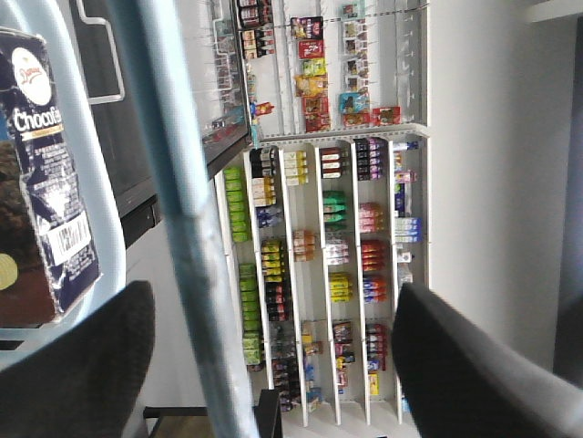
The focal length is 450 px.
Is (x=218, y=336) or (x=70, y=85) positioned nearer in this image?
(x=218, y=336)

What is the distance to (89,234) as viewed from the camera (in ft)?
0.737

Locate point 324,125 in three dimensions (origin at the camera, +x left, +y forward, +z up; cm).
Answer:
(-38.6, 389.4, 63.9)

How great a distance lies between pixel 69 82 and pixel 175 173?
0.609 ft

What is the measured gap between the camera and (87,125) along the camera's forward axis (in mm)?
240

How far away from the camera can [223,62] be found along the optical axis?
130.9 centimetres

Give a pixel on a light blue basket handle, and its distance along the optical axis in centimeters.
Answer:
(178, 182), 7.7 centimeters

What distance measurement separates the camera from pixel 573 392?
0.072 m

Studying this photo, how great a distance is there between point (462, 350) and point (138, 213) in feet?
2.013

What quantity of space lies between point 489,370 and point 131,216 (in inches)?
23.58

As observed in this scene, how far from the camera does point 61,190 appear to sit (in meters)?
0.203

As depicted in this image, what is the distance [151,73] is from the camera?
0.069 metres

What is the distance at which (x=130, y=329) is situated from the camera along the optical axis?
10.0 cm

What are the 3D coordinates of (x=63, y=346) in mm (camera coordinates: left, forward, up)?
(40, 83, -27)

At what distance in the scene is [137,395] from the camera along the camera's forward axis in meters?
0.107

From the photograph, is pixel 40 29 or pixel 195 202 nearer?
pixel 195 202

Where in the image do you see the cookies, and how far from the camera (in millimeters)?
[41, 182], 192 millimeters

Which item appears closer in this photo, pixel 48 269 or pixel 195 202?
pixel 195 202
